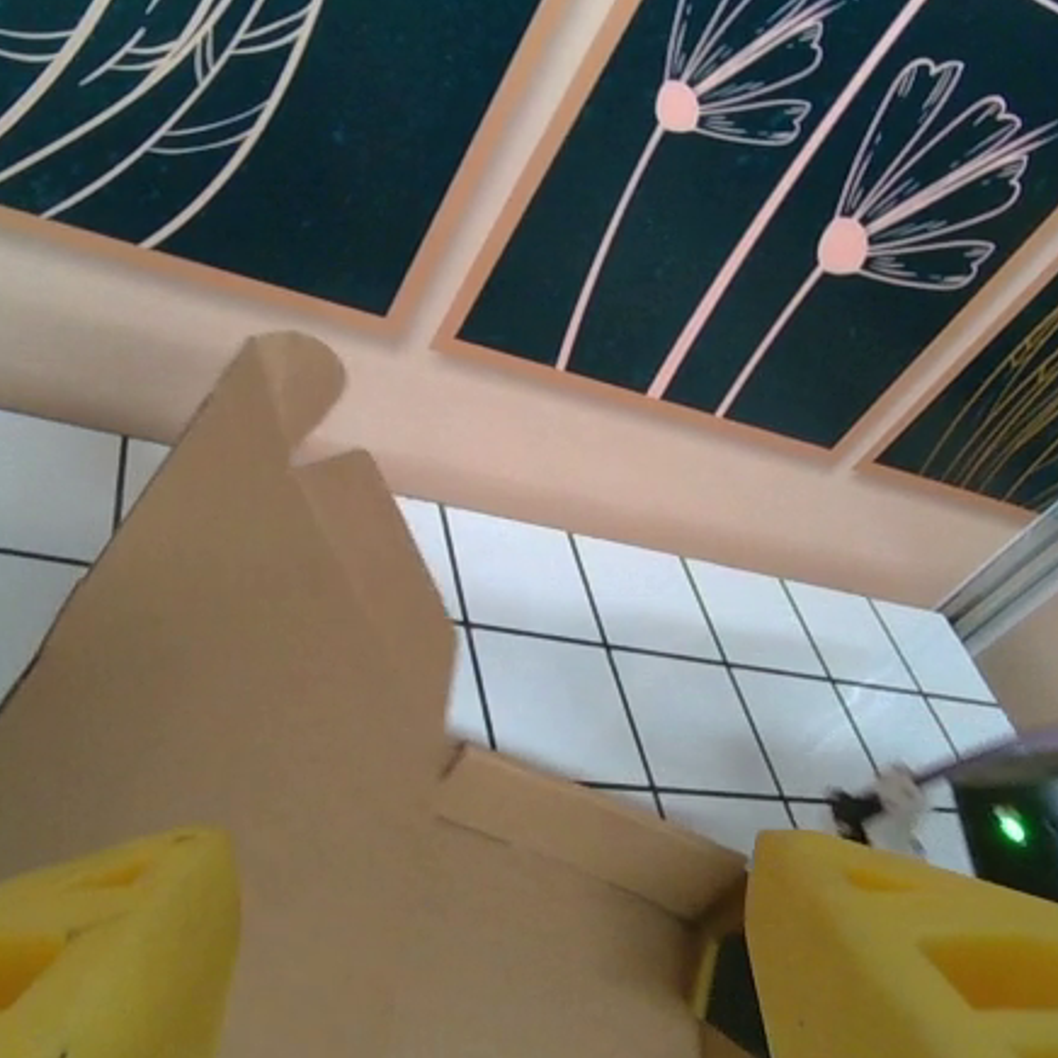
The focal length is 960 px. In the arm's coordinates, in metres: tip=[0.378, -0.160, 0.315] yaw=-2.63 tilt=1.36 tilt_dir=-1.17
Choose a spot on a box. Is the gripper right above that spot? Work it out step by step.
Box: at (469, 925)
Spot straight below the gripper: below the image
Error right in the image ≈ 0.140 m
Error up in the image ≈ 0.161 m
Image right, in the arm's axes = (cos(yaw), sin(yaw)) = (cos(-2.63), sin(-2.63)) = (-0.872, -0.490)
Image up, in the arm's axes = (-sin(yaw), cos(yaw)) = (0.490, -0.872)
Move = error right × image right + error up × image up = 0.140 × (-0.872, -0.490) + 0.161 × (0.490, -0.872) = (-0.043, -0.209) m
New position = tip + move = (0.378, -0.160) + (-0.043, -0.209) = (0.335, -0.369) m
Length of the move = √((-0.043)² + (-0.209)²) = 0.213 m
Lined up (within 0.02 m)? 0.213 ≥ 0.02, so no
